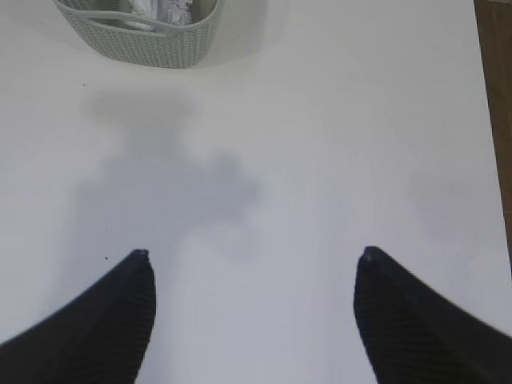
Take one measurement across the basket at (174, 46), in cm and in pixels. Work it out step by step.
True size ≈ 12.7 cm
Edge pixels: (78, 34), (214, 34)
Size in pixels = 214 - 78 = 136 px
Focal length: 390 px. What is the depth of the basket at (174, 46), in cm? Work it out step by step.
Distance from the camera = focal length × true size / size in pixels = 390 × 12.7 / 136 = 36.4 cm
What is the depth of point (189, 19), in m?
0.413
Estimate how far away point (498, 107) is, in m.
1.340
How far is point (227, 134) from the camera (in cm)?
41.2
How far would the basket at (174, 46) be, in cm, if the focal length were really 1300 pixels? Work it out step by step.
Distance from the camera = focal length × true size / size in pixels = 1300 × 12.7 / 136 = 121.4 cm
